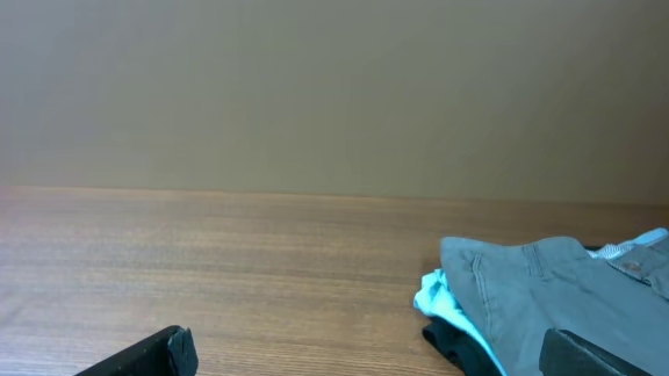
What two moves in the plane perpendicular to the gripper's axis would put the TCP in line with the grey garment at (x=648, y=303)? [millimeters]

259 mm right, then 153 mm down

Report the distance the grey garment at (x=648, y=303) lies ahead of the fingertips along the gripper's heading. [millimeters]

208 mm

